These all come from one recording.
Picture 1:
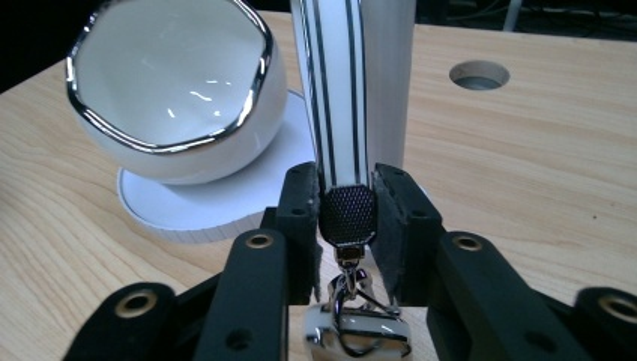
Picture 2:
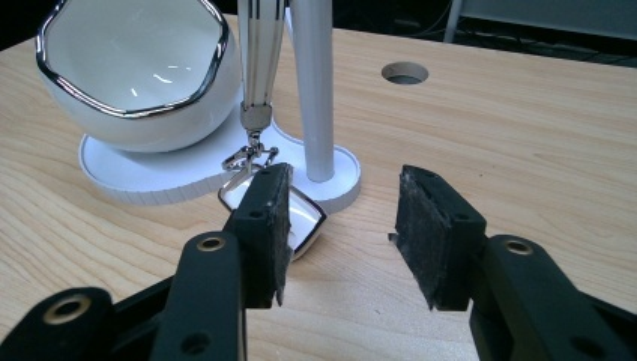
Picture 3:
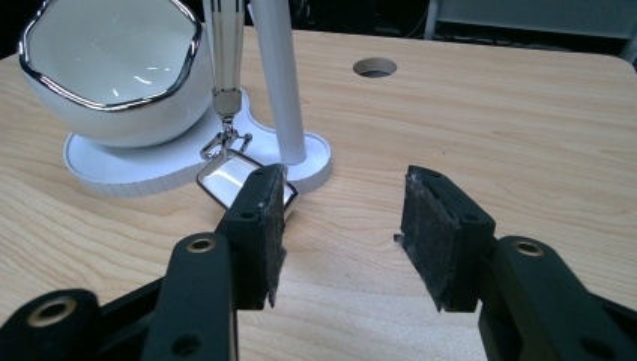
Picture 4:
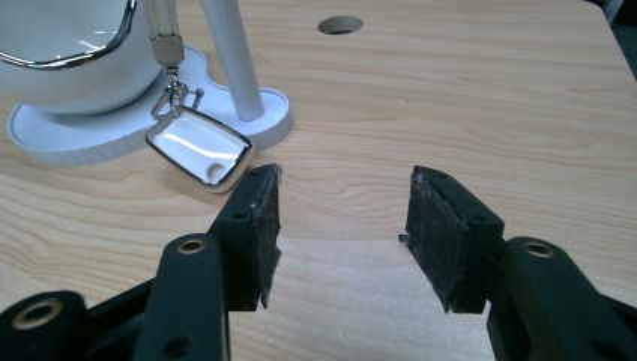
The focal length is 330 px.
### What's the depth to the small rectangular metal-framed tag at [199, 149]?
20.7 cm

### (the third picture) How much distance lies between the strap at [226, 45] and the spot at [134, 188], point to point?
14.2 cm

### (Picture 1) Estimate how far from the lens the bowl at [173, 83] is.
24.7 cm

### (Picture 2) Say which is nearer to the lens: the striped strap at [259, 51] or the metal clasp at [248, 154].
the striped strap

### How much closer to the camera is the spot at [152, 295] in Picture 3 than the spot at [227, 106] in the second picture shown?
18.3 cm

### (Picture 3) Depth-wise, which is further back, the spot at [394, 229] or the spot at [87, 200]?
the spot at [87, 200]

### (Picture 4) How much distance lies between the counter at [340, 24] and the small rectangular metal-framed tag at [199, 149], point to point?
25.4 cm

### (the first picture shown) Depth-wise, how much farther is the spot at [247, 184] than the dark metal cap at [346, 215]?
13.4 cm

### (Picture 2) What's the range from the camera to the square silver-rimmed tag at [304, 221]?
20.0 cm

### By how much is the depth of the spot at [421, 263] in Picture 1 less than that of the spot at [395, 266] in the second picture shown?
12.2 cm

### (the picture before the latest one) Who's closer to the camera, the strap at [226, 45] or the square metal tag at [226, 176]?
the strap

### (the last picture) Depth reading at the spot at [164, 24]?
17.9 cm

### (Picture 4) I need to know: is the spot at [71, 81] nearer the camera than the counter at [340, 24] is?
yes

